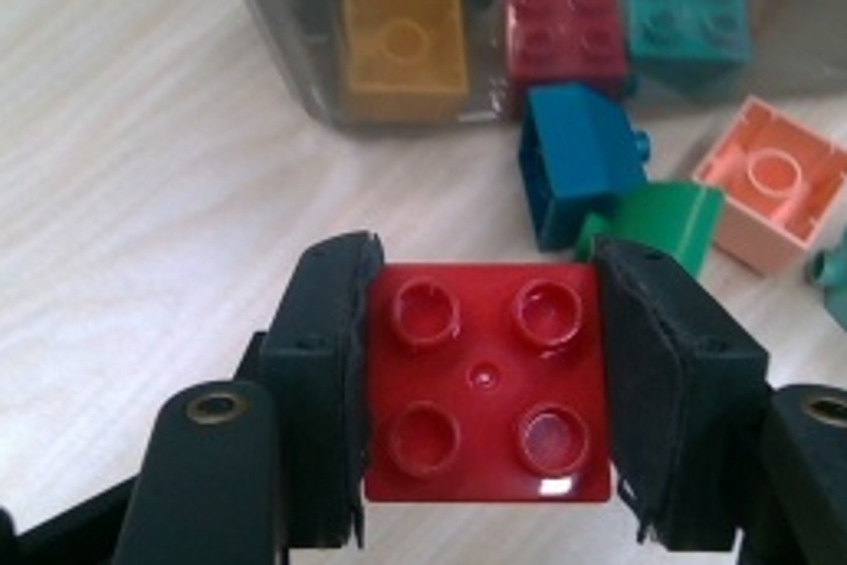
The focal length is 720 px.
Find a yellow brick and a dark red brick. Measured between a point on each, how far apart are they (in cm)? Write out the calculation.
Yellow brick: at (405, 34), depth: about 16.4 cm
Dark red brick: at (566, 24), depth: about 16.4 cm
Difference across the image: about 3.7 cm
Depth difference = 16.4 - 16.4 = 0.0 cm
Total distance = sqrt(difference across the image^2 + depth difference^2) = sqrt(3.7^2 + 0.0^2) = 3.7 cm
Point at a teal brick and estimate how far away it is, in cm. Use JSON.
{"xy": [687, 11], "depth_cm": 16.3}
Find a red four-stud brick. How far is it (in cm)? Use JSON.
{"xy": [487, 376], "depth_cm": 9.7}
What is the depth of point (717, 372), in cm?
7.2
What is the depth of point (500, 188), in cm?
20.4
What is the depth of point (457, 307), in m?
0.097
